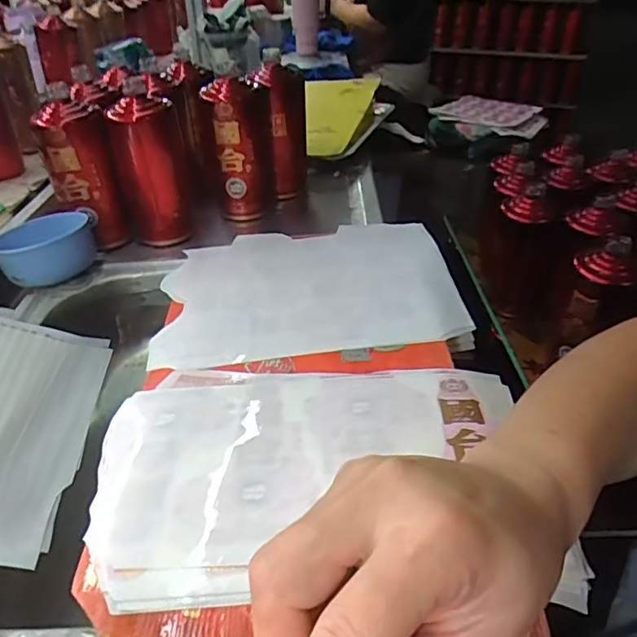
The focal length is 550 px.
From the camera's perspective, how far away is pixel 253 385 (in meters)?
0.463

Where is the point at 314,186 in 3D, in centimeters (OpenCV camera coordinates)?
(-0.5, -19.6, 81.7)

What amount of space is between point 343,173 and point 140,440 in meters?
0.566

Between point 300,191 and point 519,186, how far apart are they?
317 millimetres

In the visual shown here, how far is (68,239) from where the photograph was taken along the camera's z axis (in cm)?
58.1

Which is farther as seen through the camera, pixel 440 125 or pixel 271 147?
pixel 440 125

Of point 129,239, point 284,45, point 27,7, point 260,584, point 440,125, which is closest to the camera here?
point 260,584

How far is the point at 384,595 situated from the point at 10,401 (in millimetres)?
450

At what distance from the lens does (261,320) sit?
1.801 feet

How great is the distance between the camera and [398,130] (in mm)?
1078

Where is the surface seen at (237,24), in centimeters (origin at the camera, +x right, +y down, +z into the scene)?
(-14.6, -53.0, 98.5)

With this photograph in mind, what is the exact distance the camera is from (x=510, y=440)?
0.245 meters

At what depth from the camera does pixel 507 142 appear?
5.856 ft

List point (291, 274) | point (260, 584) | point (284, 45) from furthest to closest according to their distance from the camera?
point (284, 45) → point (291, 274) → point (260, 584)

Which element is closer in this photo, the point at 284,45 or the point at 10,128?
the point at 10,128

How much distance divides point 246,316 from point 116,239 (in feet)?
0.781

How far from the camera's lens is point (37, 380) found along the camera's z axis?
1.695 feet

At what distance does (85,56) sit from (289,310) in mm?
655

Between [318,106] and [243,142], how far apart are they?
482 millimetres

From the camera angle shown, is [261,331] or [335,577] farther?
[261,331]

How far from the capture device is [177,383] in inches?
18.63

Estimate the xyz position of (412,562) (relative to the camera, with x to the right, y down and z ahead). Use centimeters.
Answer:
(2.6, 6.9, 15.4)

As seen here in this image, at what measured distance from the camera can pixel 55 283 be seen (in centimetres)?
60.2
